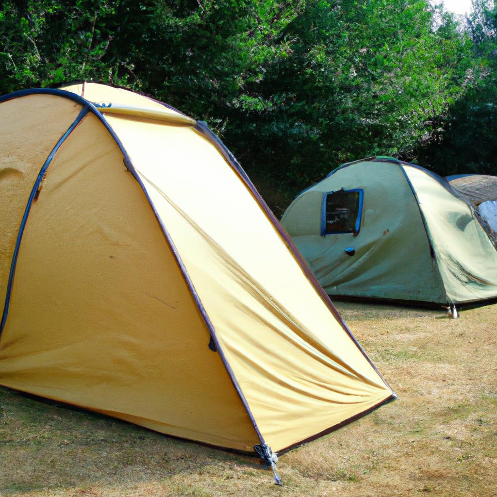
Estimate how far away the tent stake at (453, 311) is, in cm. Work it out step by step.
Edges: (453, 304), (453, 319)
Actual size ≈ 17.2 cm
Size in the image = 319 - 304 = 15 px
Focal length ≈ 560 px
Distance from the camera = focal length · actual size / size in the image = 560 · 17.2 / 15 = 642.1 cm
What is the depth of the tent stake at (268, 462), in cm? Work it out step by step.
Edges: (256, 444), (282, 485)
Actual size ≈ 24.1 cm
Size in the image = √((282 - 256)² + (485 - 444)²) = 49 px
Distance from the camera = focal length · actual size / size in the image = 560 · 24.1 / 49 = 275.4 cm
